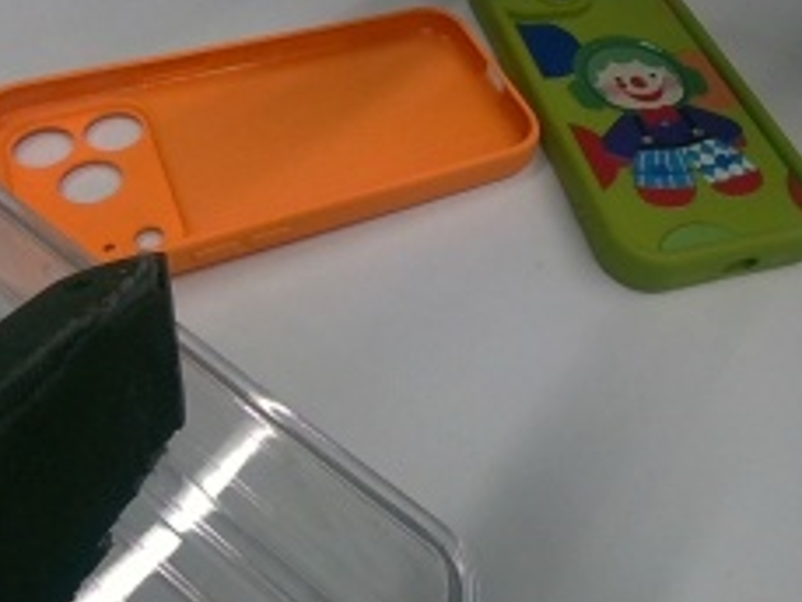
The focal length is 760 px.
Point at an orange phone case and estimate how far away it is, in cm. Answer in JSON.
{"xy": [253, 134], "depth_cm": 23.3}
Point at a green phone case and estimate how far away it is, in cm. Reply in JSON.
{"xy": [649, 110], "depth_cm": 24.7}
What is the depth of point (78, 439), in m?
0.069
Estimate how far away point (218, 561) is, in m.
0.158
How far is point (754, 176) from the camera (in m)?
0.234
